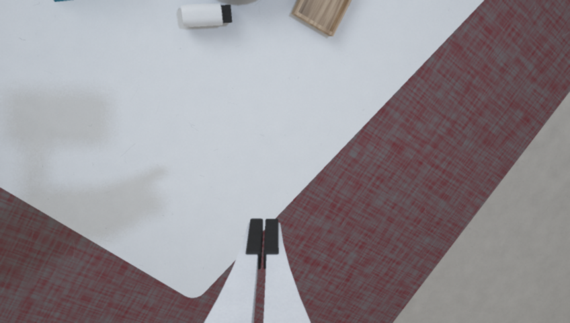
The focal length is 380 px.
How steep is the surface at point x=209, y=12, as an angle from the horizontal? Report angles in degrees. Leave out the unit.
4
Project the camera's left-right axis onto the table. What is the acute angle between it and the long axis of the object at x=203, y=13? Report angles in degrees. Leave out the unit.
3
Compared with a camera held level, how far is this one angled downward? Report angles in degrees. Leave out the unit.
66
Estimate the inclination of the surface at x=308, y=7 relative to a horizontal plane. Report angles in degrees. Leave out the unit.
0
